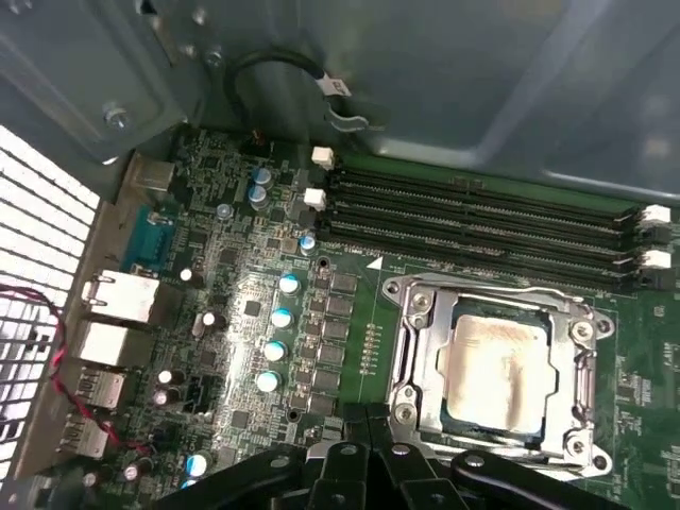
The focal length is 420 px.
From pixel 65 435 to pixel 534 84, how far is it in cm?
21.1

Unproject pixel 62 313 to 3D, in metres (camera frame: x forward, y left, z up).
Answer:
(0.146, 0.096, -0.019)

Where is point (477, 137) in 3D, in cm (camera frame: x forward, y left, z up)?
(18.2, -6.1, 5.3)

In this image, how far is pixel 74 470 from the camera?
15.8 cm

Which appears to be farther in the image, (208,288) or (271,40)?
(208,288)

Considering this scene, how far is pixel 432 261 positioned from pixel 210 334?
0.102 meters

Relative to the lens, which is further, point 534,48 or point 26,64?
point 534,48

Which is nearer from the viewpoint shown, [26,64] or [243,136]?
[26,64]

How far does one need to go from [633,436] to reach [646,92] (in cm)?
13.5

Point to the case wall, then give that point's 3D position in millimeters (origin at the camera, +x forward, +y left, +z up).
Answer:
[426, 75], at (151, -32, 66)

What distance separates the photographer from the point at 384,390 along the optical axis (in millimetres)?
176

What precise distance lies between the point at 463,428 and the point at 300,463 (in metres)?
0.089

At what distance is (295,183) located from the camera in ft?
0.654

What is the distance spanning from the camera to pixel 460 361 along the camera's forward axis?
0.173 m

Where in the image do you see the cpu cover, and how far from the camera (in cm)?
(422, 351), 17.5 cm

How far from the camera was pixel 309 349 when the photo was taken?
179mm

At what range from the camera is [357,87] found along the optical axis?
165 mm

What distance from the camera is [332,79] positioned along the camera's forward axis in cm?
16.1

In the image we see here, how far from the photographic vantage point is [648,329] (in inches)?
7.23
